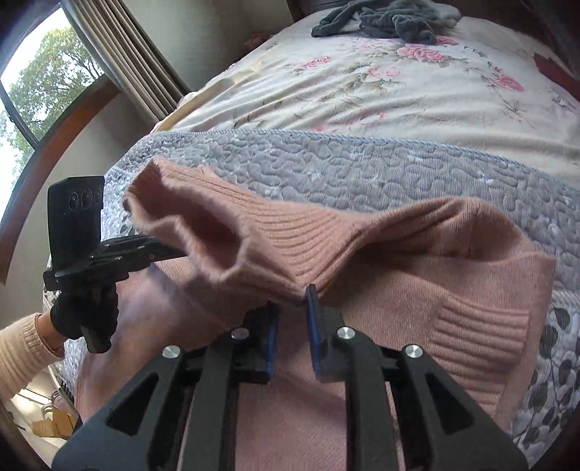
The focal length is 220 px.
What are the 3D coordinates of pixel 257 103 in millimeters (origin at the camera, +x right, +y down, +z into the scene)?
(-75, -303, 432)

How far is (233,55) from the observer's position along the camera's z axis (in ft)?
4.050

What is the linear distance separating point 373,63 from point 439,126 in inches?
12.18

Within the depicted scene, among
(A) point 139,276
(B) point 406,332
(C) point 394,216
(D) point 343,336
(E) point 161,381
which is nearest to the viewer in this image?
(E) point 161,381

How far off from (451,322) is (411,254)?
0.066m

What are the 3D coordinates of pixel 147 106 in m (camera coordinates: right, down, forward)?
(-0.811, -0.743, 0.899)

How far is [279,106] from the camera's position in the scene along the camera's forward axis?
400mm

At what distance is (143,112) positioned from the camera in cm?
89.9

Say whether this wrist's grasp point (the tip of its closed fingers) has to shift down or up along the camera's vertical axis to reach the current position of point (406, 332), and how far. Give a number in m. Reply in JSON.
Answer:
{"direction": "down", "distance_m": 0.030}

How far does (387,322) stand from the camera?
0.143 meters

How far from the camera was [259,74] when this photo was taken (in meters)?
0.557

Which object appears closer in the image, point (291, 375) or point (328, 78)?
point (291, 375)

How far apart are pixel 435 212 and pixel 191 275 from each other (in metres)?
0.250

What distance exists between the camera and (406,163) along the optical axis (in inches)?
9.15

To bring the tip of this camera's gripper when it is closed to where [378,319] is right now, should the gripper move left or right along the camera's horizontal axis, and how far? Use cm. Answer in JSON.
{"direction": "right", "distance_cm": 6.4}

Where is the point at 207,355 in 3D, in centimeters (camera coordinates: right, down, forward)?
(-2.9, 4.1, 6.6)

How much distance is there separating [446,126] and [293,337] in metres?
0.329

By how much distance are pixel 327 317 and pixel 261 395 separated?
4.74 inches

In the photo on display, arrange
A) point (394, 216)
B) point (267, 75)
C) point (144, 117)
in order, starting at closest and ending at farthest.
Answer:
point (394, 216) → point (267, 75) → point (144, 117)

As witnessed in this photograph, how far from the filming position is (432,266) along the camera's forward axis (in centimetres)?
14.7

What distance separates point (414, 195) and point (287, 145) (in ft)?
0.674

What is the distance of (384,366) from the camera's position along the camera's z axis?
0.061 metres

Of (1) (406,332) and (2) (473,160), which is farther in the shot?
(2) (473,160)

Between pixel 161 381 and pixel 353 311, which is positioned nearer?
pixel 161 381

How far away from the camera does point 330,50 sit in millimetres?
504

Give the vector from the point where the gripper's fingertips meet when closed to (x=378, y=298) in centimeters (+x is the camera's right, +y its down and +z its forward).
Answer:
(6.6, 0.9, 2.6)

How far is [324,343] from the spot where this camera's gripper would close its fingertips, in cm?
5.6
